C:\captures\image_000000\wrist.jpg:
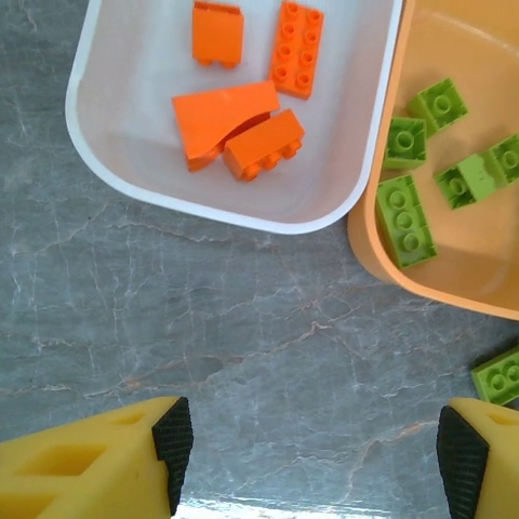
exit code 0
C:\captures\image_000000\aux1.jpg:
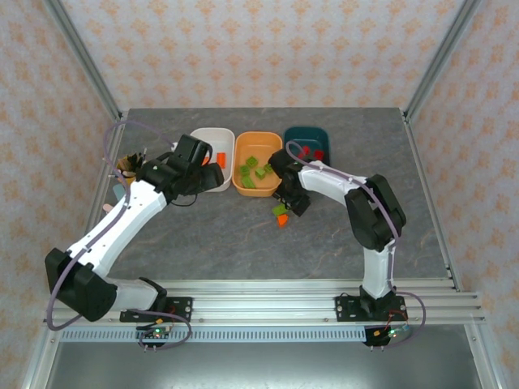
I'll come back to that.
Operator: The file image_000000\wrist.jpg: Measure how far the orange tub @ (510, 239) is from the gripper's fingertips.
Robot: Approximately 11.5in
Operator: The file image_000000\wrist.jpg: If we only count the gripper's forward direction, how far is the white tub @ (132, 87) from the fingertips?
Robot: Approximately 8.7in
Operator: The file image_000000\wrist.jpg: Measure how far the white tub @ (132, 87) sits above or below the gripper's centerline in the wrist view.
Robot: 2.1in up
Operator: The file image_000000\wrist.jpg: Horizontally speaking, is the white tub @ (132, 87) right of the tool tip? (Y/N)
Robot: N
